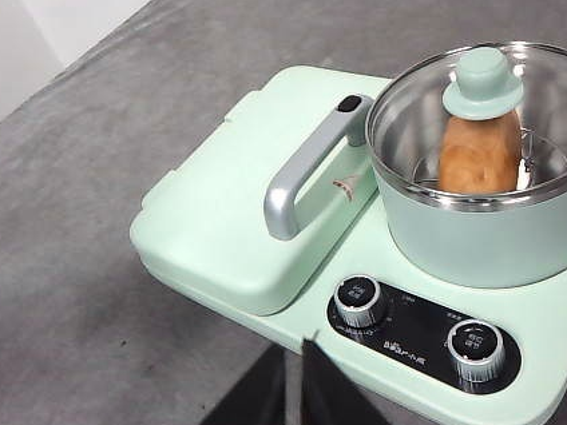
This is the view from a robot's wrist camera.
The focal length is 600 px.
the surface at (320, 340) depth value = 0.42 meters
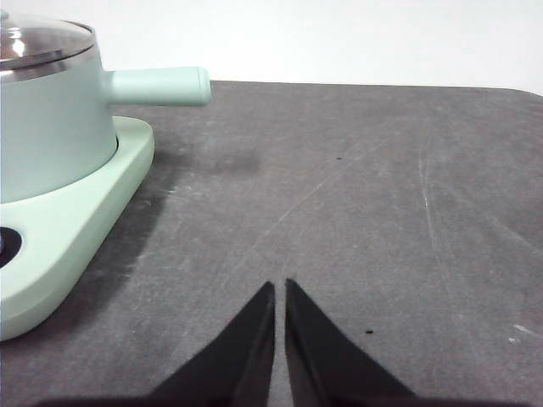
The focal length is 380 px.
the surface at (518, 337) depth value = 0.25 meters
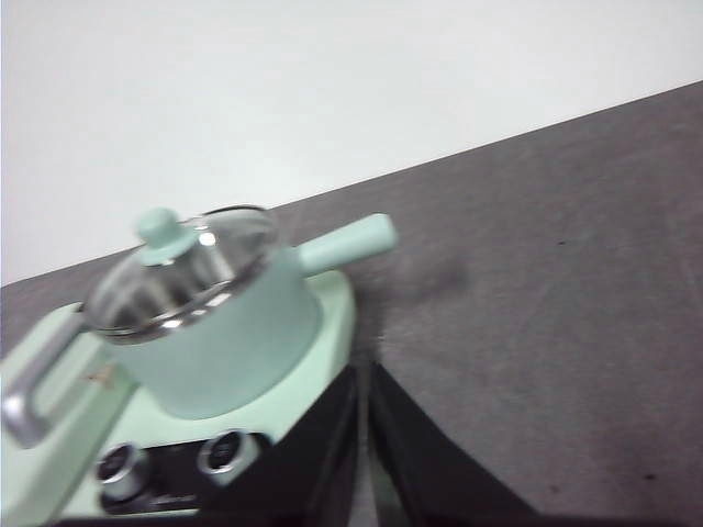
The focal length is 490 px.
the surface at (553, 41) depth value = 0.63 meters
